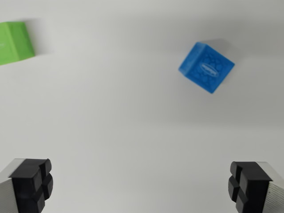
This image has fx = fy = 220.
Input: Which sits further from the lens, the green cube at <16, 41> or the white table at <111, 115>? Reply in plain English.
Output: Checking the white table at <111, 115> against the green cube at <16, 41>, the farther from the camera turns out to be the white table.
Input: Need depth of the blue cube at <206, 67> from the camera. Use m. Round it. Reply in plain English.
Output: The camera is separated from the blue cube at <206, 67> by 0.33 meters.
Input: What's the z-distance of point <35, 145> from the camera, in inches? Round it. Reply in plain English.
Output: From where the picture was taken, point <35, 145> is about 16 inches away.
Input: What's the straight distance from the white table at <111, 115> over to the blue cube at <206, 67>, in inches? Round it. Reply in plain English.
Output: Straight-line distance, the white table at <111, 115> to the blue cube at <206, 67>: 7 inches.
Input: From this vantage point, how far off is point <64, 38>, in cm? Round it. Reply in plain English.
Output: Point <64, 38> sits 36 centimeters from the camera.
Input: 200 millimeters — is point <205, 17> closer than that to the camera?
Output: no
